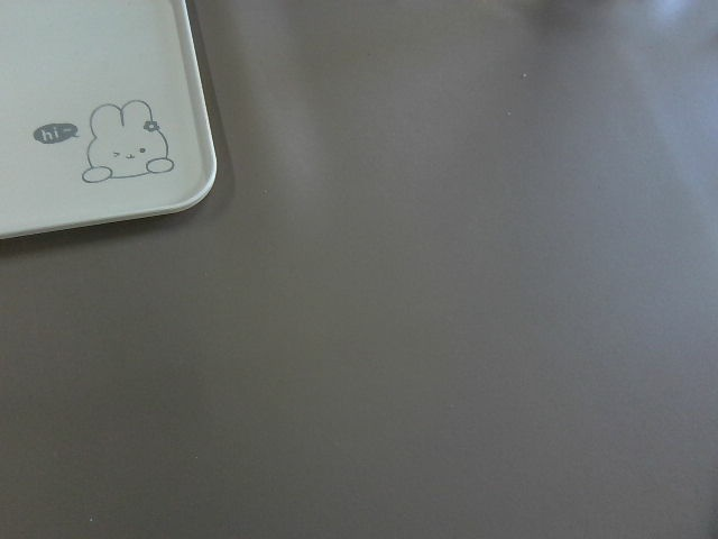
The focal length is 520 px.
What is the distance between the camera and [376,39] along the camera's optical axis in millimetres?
432

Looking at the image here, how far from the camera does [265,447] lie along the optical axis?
1.017 ft

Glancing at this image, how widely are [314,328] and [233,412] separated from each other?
0.234ft

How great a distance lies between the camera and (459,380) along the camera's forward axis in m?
0.341

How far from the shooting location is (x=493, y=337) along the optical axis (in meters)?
0.354

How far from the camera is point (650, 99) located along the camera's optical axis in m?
0.452

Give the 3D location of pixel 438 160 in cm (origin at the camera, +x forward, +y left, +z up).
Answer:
(39.9, -6.0, 8.6)

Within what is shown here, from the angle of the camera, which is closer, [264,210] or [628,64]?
[264,210]

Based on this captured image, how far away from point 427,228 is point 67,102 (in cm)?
27.2

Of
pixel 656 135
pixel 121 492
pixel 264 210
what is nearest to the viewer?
pixel 121 492

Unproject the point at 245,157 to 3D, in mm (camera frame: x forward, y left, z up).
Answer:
(376, 82, 83)

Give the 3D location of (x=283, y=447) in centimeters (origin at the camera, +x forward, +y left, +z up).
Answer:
(31.1, 4.5, -10.4)

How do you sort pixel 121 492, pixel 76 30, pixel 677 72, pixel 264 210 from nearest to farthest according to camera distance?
1. pixel 121 492
2. pixel 264 210
3. pixel 76 30
4. pixel 677 72

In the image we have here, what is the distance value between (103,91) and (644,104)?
43.7 cm

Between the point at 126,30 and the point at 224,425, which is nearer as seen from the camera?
the point at 224,425

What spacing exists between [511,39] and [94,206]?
1.186ft

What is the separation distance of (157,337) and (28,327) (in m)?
0.076

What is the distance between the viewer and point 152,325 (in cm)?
32.6

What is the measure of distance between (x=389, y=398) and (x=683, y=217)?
28.0 cm

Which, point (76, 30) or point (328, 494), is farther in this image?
point (76, 30)

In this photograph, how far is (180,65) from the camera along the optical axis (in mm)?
395

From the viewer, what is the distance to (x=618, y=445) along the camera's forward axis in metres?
0.340

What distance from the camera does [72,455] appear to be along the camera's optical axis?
294 millimetres
